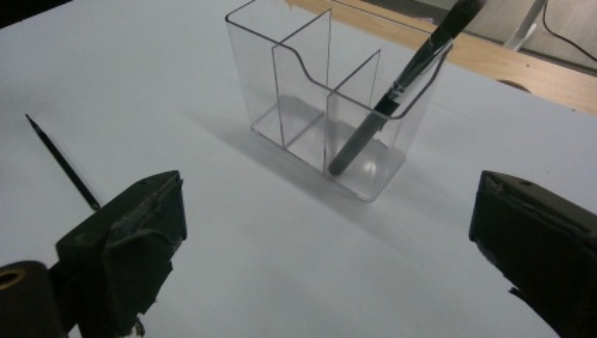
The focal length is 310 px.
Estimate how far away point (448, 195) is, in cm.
22.8
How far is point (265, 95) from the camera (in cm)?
21.9
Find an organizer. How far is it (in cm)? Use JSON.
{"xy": [311, 99], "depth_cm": 18.5}
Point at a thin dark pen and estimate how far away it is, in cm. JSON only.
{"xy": [61, 159], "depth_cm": 25.8}
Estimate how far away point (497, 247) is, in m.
0.081
